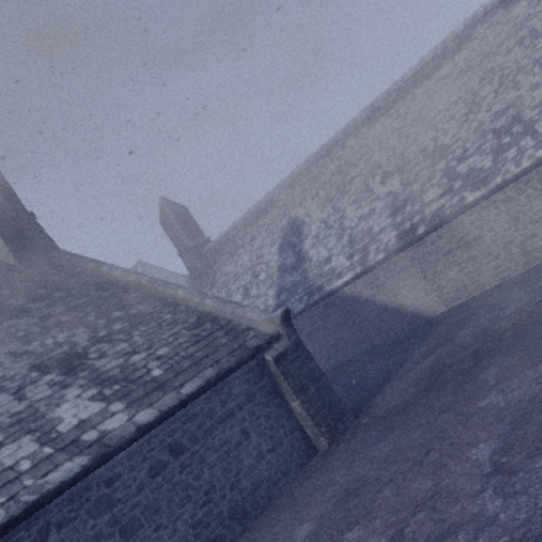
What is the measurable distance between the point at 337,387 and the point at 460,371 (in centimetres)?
769

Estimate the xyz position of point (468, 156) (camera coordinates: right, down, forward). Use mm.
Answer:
(7007, -3942, 19892)

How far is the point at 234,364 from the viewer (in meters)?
12.5

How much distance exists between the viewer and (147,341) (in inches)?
525

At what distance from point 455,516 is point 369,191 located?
18.6 metres

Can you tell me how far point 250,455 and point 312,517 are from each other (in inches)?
107

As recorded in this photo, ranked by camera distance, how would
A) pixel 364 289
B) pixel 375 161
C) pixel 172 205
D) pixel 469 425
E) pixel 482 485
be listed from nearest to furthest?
pixel 482 485
pixel 469 425
pixel 364 289
pixel 375 161
pixel 172 205

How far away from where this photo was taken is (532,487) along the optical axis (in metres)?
6.06

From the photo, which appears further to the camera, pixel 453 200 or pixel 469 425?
pixel 453 200

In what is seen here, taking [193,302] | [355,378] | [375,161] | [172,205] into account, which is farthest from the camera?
[172,205]

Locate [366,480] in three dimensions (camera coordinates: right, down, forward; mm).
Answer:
(1691, 3665, 9469)

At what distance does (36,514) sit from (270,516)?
422 cm

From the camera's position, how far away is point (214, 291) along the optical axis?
32.5 meters

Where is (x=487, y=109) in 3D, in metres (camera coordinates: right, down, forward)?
(7.78, -5.62, 20.21)

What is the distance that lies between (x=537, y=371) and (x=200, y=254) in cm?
2814

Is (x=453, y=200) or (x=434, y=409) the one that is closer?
(x=434, y=409)

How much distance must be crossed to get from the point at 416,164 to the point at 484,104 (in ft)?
10.5

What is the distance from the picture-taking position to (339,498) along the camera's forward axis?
9.45 metres

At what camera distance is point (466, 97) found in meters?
21.6

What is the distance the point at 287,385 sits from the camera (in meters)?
13.0

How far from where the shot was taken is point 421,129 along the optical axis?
905 inches

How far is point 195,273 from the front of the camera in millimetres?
35793

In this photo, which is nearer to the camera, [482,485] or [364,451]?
[482,485]
